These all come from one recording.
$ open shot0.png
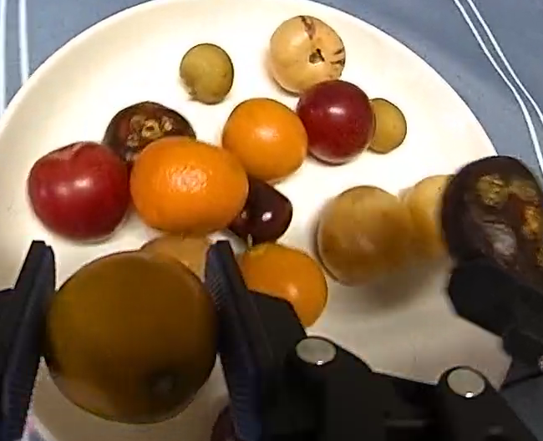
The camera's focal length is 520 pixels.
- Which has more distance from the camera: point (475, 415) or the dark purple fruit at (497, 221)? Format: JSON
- {"result": "dark purple fruit at (497, 221)"}
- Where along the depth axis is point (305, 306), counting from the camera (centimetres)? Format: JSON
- {"result_cm": 19.8}
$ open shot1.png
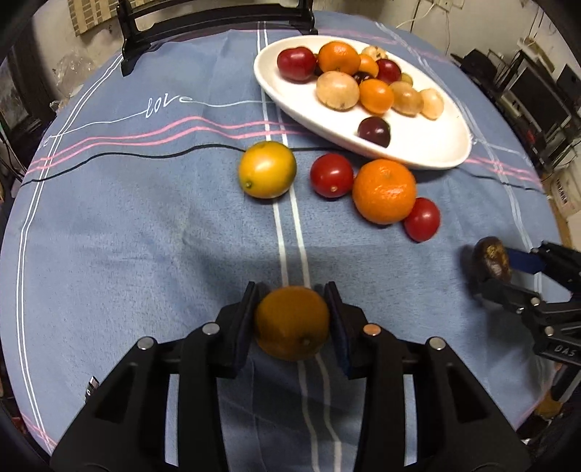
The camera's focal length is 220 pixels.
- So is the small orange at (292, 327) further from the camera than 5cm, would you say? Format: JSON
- {"result": true}
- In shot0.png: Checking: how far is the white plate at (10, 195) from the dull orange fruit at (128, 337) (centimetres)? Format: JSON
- {"result_cm": 13.6}
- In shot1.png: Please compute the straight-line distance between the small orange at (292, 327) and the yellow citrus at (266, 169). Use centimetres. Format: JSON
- {"result_cm": 8.8}
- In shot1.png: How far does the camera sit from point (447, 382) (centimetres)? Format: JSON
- {"result_cm": 4.4}
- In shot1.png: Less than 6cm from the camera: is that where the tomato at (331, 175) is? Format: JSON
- {"result": false}
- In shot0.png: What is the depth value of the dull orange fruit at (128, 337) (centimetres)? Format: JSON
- {"result_cm": 8.6}
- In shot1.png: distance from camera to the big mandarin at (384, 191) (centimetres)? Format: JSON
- {"result_cm": 12.7}
